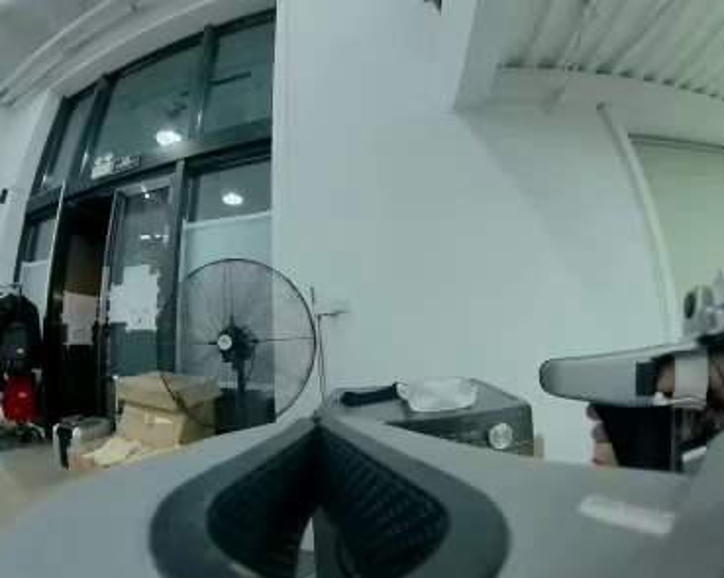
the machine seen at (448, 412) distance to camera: 0.73 m.
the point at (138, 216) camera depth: 2.02 m.
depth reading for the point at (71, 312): 2.04 m.
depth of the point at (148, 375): 1.50 m.
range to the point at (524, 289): 1.49 m.
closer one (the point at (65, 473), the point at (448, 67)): The point at (65, 473).
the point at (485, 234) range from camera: 1.54 m.
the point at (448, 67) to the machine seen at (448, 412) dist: 1.80 m.
